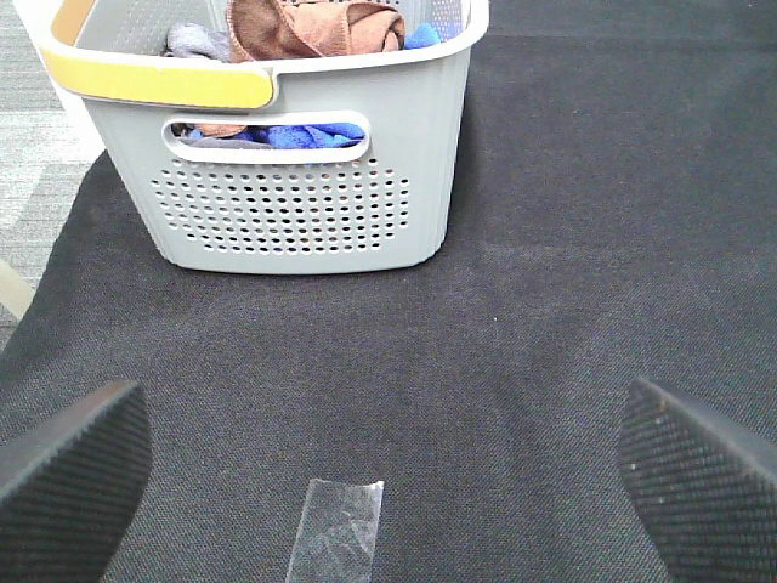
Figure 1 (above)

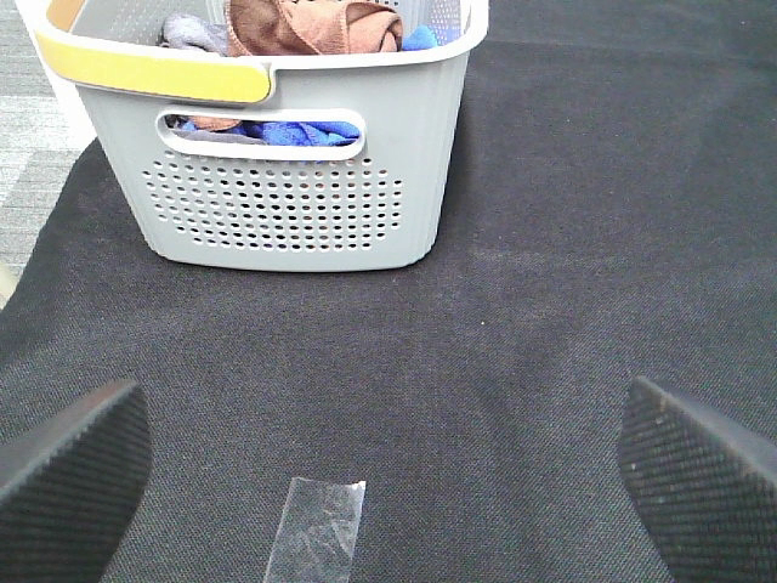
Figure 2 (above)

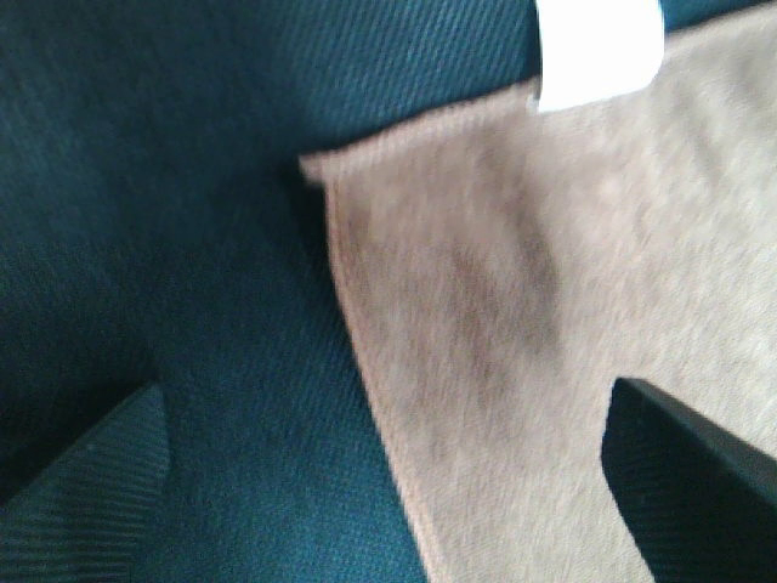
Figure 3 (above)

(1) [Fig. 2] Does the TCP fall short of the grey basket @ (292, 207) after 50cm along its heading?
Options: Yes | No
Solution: No
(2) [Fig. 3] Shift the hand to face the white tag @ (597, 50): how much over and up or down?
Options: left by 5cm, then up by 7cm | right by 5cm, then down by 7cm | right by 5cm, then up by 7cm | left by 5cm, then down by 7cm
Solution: right by 5cm, then up by 7cm
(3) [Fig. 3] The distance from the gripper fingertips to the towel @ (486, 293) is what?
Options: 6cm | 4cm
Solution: 4cm
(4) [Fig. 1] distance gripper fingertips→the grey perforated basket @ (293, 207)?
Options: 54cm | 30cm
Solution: 30cm
